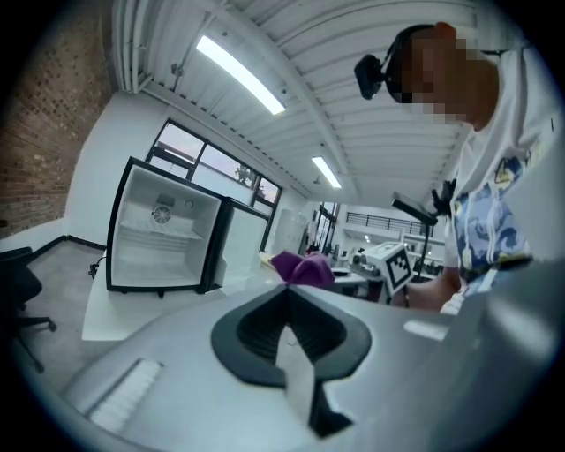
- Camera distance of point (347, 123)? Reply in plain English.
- Point (347, 123) appears at a camera distance of 1.458 m.
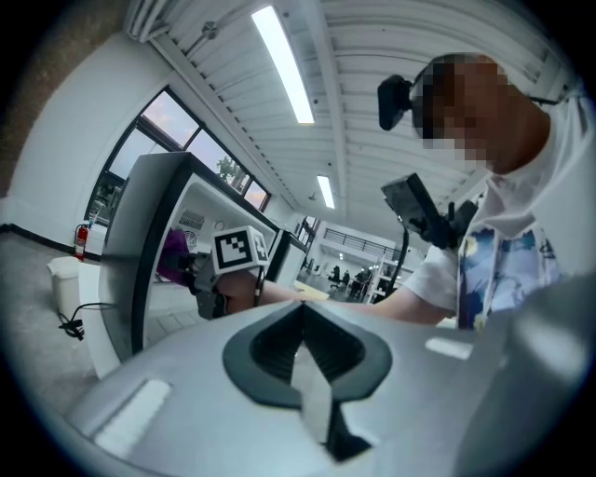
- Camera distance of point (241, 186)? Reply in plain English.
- Point (241, 186) appears at a camera distance of 3.045 m.
